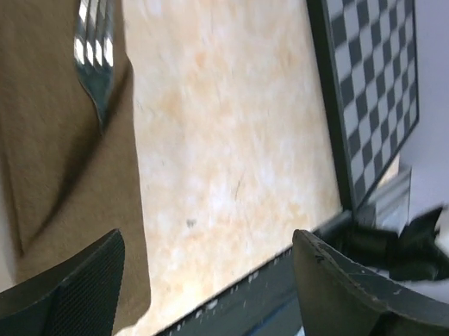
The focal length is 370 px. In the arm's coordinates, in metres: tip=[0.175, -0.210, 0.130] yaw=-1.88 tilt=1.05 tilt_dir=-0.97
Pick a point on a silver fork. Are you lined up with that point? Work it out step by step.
Silver fork: pixel (94, 27)
Going straight down, the gripper lands at: (90, 212)
Offset right in the image ≈ 0.010 m
Offset up in the image ≈ 0.105 m
Image right, in the arm's axes = (cos(yaw), sin(yaw)) = (cos(-1.88), sin(-1.88)) = (-0.304, -0.953)
Image up, in the arm's axes = (-sin(yaw), cos(yaw)) = (0.953, -0.304)
Move = offset right * image right + offset up * image up = 0.010 * (-0.304, -0.953) + 0.105 * (0.953, -0.304) = (0.097, -0.041) m
Goal = tip + move = (0.175, -0.210) + (0.097, -0.041) = (0.272, -0.251) m
Distance to move = sqrt(0.097^2 + (-0.041)^2) = 0.105 m
Lined up (within 0.02 m)? 0.105 >= 0.02, so no
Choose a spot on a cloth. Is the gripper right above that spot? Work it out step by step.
Cloth: pixel (71, 167)
Going straight down, the gripper lands at: (90, 212)
Offset right in the image ≈ -0.006 m
Offset up in the image ≈ 0.026 m
Image right, in the arm's axes = (cos(yaw), sin(yaw)) = (cos(-1.88), sin(-1.88)) = (-0.304, -0.953)
Image up, in the arm's axes = (-sin(yaw), cos(yaw)) = (0.953, -0.304)
Move = offset right * image right + offset up * image up = -0.006 * (-0.304, -0.953) + 0.026 * (0.953, -0.304) = (0.027, -0.002) m
Goal = tip + move = (0.175, -0.210) + (0.027, -0.002) = (0.202, -0.212) m
Distance to move = sqrt(0.027^2 + (-0.002)^2) = 0.027 m
Lined up (within 0.02 m)? 0.027 >= 0.02, so no
